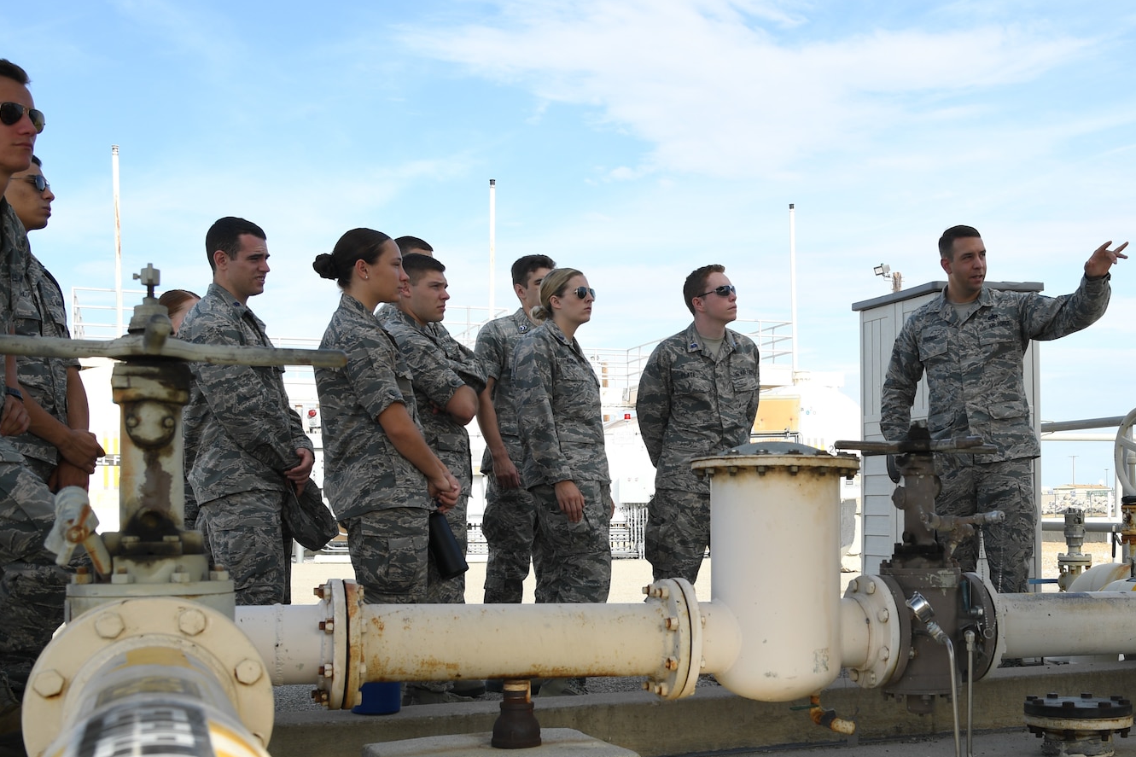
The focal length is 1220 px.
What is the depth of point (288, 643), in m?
3.020
